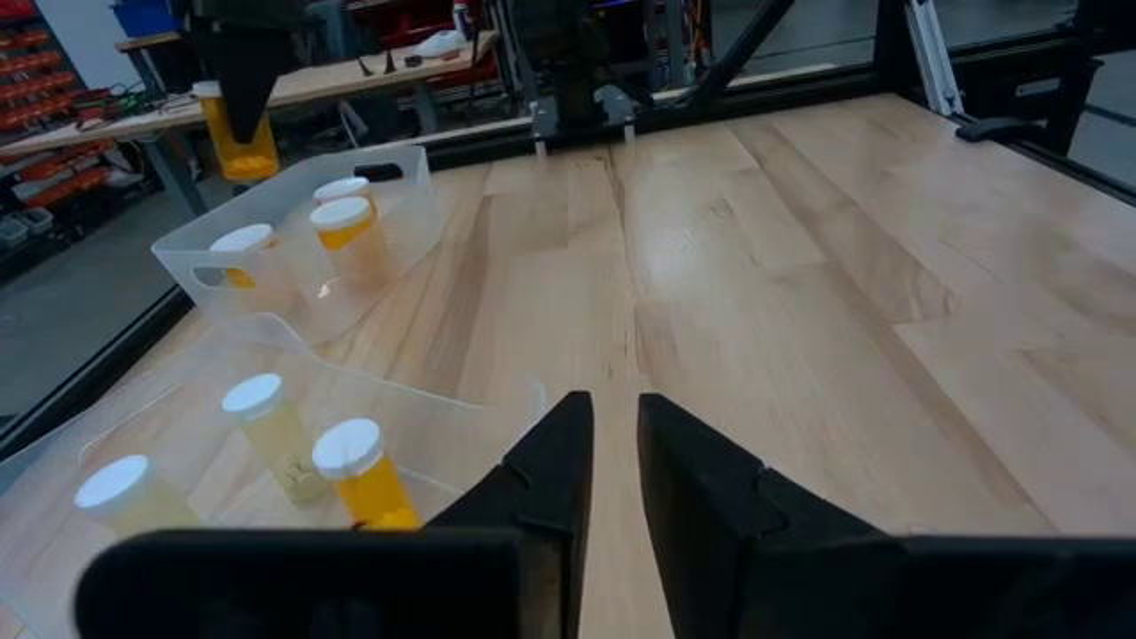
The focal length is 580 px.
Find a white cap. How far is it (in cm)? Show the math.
Location: (348, 446)
Edges: (314, 457), (382, 440)
Apparent size = sqrt((382 - 314)**2 + (457 - 440)**2) = 70 px
True size ~ 2.7 cm
Distance = focal length * true size / apparent size = 580 * 2.7 / 70 = 22.4 cm
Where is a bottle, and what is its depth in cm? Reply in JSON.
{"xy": [258, 405], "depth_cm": 25.7}
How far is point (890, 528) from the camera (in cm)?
22.5
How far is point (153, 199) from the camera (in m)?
4.28
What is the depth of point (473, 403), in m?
0.33
